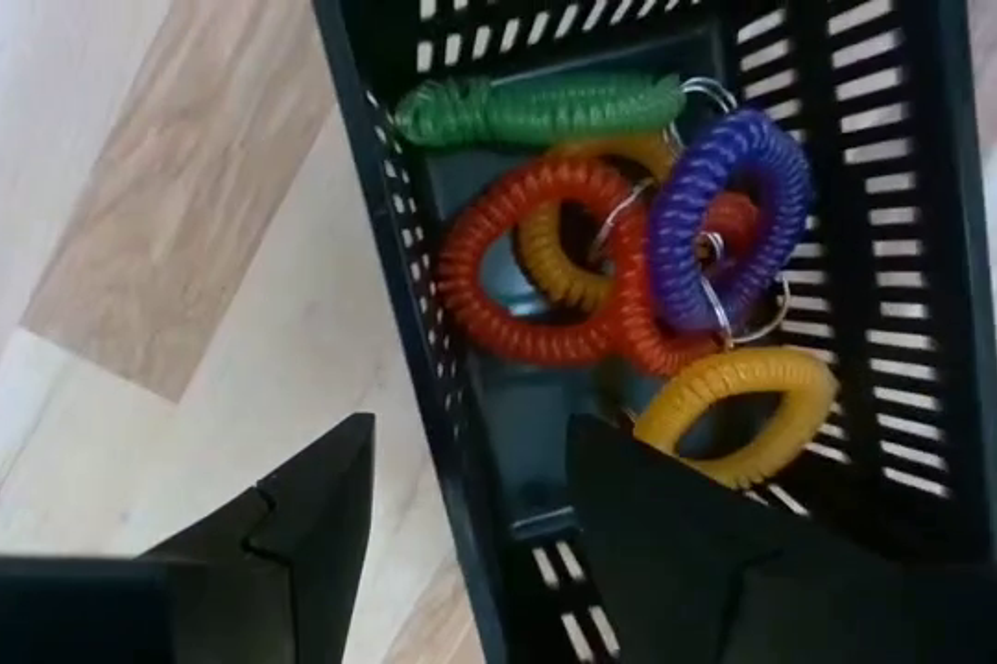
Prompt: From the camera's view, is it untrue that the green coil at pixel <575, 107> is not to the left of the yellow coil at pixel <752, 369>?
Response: Yes.

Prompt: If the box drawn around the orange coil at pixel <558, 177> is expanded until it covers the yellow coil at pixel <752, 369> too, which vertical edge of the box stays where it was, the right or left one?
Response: Left.

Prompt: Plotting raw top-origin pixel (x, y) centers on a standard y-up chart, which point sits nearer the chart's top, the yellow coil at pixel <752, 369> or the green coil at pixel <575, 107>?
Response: The yellow coil.

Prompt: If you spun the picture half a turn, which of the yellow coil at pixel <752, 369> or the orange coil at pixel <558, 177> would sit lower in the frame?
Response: The orange coil.

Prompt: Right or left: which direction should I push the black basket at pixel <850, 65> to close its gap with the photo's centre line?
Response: Left.

